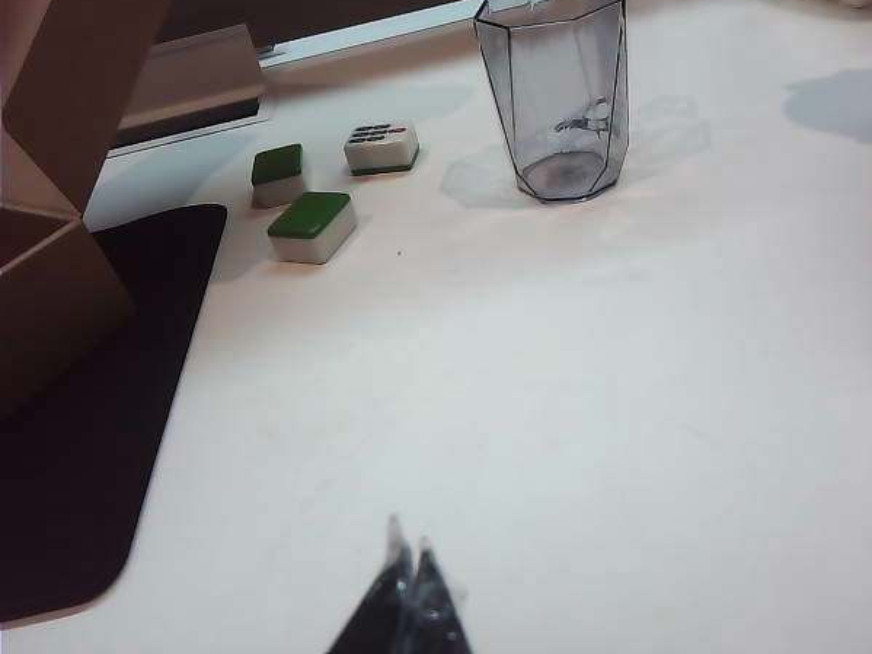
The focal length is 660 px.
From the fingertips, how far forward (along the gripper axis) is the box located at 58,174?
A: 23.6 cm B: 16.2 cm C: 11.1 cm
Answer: A
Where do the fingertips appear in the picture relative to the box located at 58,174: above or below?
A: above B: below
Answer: B
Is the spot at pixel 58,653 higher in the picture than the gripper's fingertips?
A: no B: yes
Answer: A
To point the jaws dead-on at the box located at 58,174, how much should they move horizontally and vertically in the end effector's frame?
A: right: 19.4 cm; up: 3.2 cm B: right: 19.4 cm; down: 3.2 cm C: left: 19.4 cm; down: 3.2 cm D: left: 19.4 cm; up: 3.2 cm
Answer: C
